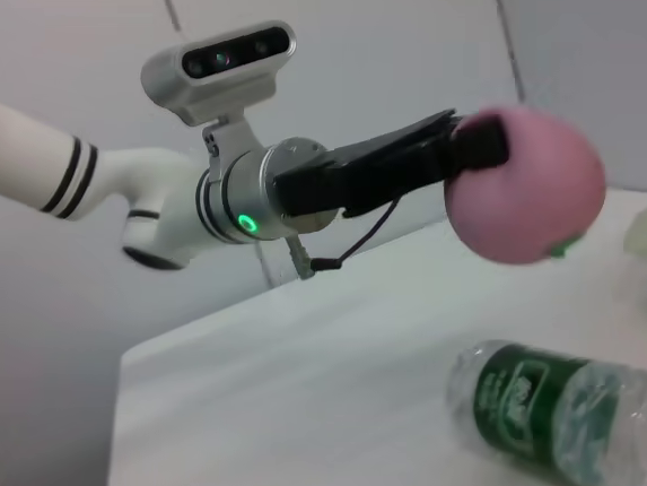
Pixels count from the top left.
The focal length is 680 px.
[request] how much farther is point (x=420, y=215) compared to point (x=150, y=393)
[reply] 26.5 centimeters.
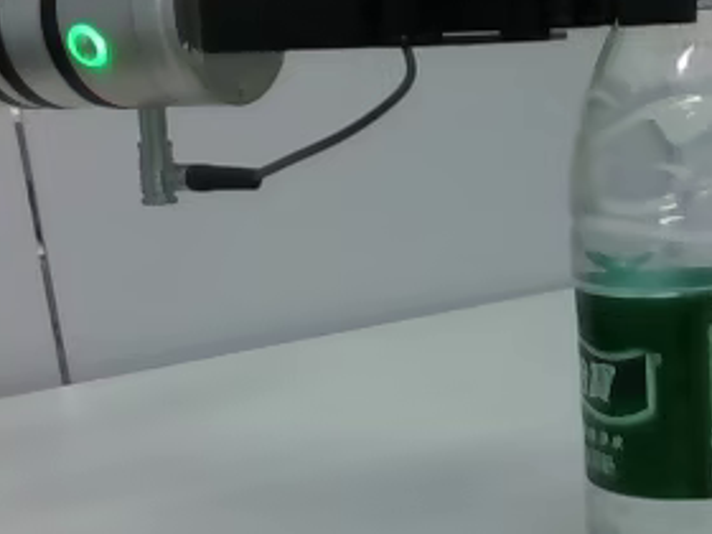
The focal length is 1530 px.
[request] how much farther is point (x=59, y=156) compared to point (x=268, y=474)
[reply] 19.1 centimeters.
